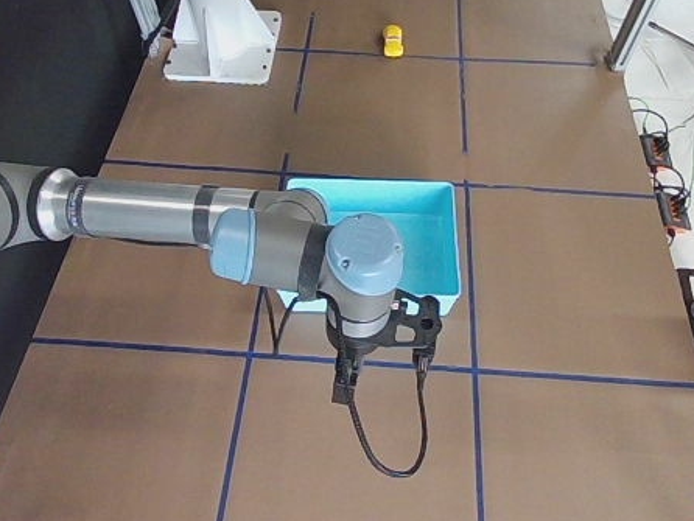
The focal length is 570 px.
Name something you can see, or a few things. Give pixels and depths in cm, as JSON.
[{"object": "yellow beetle toy car", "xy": [392, 33], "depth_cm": 147.5}]
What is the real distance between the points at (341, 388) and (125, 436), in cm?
47.0
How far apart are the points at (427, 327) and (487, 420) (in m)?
0.388
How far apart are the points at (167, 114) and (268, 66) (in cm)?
27.2
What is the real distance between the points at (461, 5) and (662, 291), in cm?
91.3
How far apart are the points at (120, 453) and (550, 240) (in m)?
0.869
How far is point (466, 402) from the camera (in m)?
0.977
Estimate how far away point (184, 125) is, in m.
1.341
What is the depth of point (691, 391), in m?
0.982
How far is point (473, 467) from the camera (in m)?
0.917
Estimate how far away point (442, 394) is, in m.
0.983
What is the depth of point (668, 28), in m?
1.689
